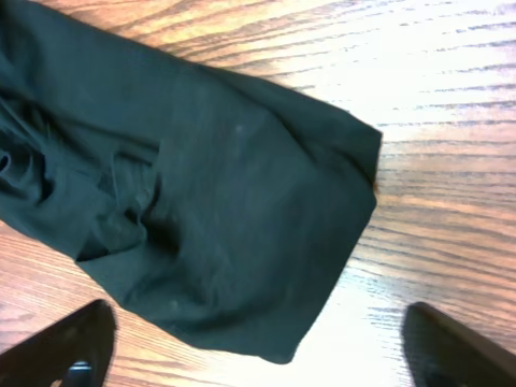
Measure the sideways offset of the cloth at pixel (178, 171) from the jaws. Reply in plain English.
0.058 m to the left.
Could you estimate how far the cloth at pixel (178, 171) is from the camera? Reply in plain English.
Close to 0.251 m.
